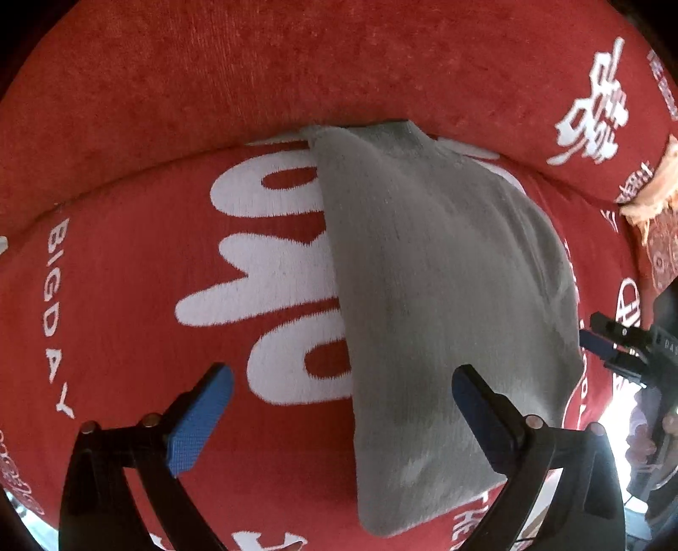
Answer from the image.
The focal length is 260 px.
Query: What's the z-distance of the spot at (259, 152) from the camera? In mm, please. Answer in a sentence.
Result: The range from the camera to the spot at (259, 152) is 185mm.
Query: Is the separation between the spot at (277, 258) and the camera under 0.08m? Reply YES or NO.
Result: NO
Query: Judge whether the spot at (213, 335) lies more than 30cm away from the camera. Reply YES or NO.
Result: NO
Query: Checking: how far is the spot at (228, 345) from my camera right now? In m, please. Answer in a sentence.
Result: The spot at (228, 345) is at a depth of 0.156m.
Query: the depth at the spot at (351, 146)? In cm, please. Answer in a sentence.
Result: The z-distance from the camera to the spot at (351, 146) is 16.9cm.
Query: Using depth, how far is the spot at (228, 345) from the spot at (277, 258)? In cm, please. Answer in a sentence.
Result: The direct distance between the spot at (228, 345) and the spot at (277, 258) works out to 6.6cm.
